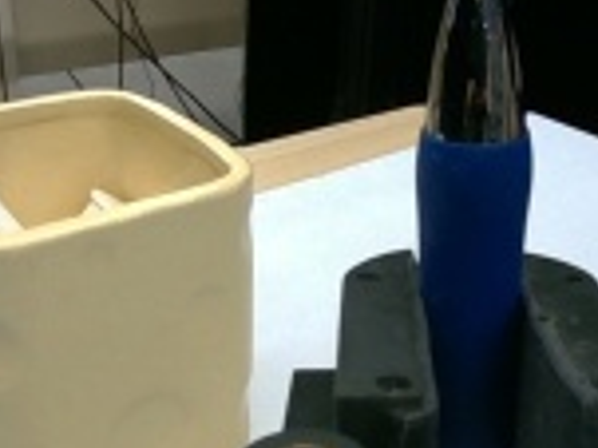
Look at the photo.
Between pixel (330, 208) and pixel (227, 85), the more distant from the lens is pixel (227, 85).
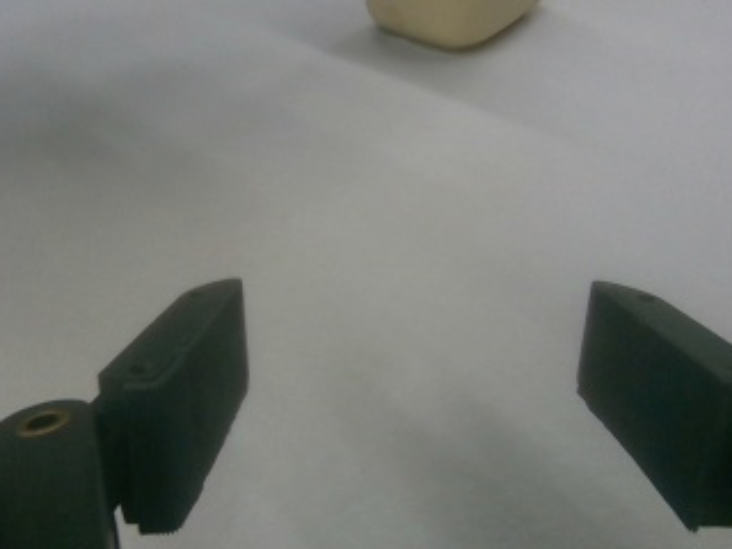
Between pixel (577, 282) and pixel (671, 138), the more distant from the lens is pixel (671, 138).
